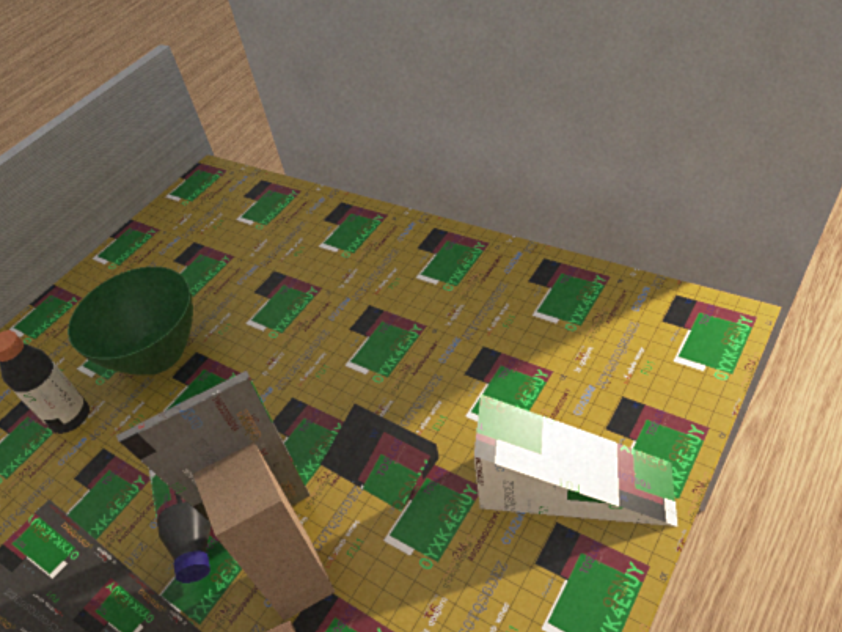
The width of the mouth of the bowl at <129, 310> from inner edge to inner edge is 0.14 m.
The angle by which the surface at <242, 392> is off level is 76 deg.
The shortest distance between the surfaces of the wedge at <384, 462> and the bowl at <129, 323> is 0.21 m.
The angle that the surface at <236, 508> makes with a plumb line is 90 deg.
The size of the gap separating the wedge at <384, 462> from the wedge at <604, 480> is 0.04 m.
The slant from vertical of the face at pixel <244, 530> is 1 deg.
